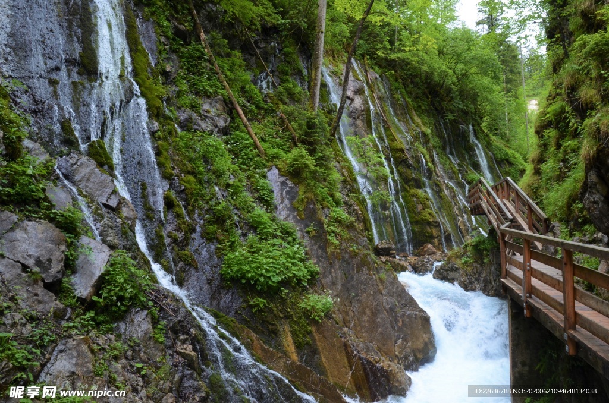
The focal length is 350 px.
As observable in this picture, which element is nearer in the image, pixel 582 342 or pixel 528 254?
pixel 582 342

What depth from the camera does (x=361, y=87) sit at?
1900 cm

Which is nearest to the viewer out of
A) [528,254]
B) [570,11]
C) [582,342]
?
[582,342]

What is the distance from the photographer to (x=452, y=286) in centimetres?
1188

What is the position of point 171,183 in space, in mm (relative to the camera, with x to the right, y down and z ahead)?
(-2712, -358, 7203)

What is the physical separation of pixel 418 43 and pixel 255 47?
12.0 meters

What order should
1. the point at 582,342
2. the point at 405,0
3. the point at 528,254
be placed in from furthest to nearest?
the point at 405,0
the point at 528,254
the point at 582,342

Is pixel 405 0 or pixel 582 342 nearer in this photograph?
pixel 582 342

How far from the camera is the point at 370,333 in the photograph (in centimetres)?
771

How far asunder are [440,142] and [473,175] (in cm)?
294

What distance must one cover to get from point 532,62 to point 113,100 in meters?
15.3

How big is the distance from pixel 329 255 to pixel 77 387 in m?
5.48

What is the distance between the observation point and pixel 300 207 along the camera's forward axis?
8.63 metres

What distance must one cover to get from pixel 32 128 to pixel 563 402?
31.9ft

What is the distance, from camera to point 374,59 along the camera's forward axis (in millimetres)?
21953

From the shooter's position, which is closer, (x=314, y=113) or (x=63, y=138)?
(x=63, y=138)

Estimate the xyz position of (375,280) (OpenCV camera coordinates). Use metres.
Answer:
(1.73, 1.93, 8.59)

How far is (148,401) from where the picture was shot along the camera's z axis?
388 cm

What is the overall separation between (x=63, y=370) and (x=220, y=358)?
201cm

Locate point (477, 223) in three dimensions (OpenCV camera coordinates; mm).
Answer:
(9530, 1193, 19406)

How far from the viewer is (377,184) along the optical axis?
1584 cm

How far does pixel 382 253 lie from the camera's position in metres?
13.2

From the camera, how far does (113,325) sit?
172 inches
